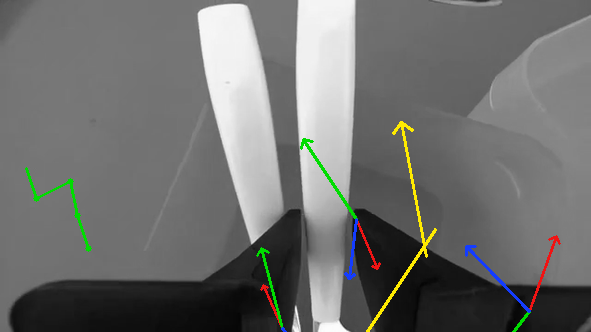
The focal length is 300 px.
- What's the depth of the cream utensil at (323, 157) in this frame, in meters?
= 0.082
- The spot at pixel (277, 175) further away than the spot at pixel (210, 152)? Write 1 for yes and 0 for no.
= 0
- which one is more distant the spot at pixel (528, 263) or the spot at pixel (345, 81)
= spot at pixel (528, 263)
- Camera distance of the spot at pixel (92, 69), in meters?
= 0.176
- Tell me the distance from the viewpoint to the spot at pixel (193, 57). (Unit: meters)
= 0.178
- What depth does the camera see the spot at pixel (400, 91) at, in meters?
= 0.172
